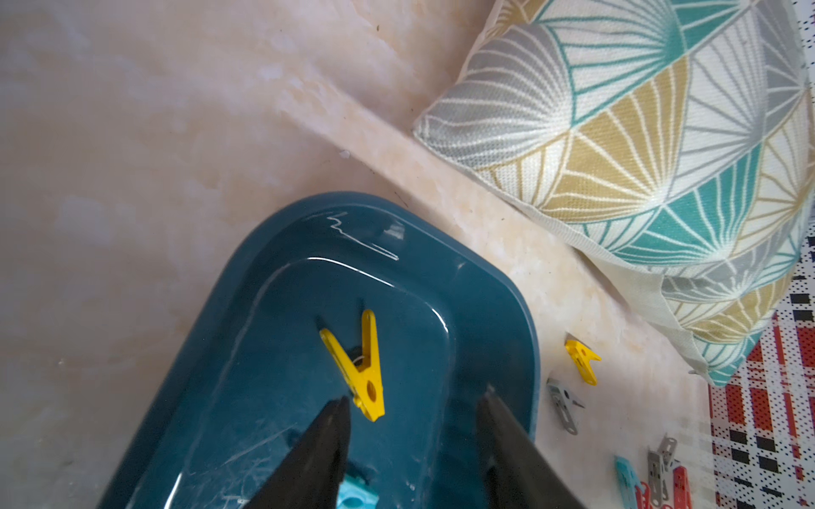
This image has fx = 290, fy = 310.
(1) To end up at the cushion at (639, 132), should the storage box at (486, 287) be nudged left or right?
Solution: right
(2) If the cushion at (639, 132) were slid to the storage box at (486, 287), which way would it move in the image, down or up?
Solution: down
